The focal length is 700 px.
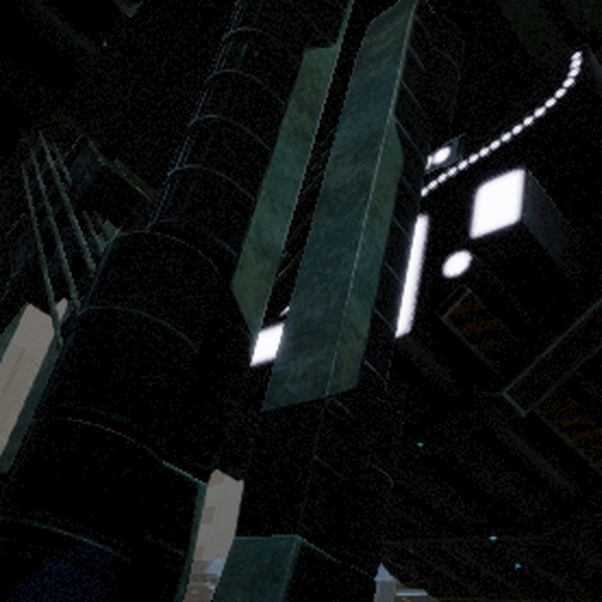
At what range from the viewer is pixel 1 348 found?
14.1 feet

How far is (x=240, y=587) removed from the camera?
7.35 ft

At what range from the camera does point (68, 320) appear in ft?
7.89

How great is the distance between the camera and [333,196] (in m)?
3.30

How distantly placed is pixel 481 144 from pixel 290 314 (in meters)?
1.62

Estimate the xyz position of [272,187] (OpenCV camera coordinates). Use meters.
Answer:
(-0.12, -0.40, 2.63)

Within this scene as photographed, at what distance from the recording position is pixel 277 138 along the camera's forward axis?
2.73 m

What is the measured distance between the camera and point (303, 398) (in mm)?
2596

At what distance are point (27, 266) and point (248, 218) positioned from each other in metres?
1.36

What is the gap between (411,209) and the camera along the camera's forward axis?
3.36 metres

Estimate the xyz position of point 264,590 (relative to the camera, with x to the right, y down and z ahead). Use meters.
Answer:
(-0.12, 0.94, 2.16)

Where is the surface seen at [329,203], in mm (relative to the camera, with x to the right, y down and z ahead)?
(109, -429, 3296)

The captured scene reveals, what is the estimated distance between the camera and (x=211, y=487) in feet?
159

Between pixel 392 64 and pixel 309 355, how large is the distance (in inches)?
65.7

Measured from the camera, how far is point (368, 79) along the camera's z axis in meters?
3.73
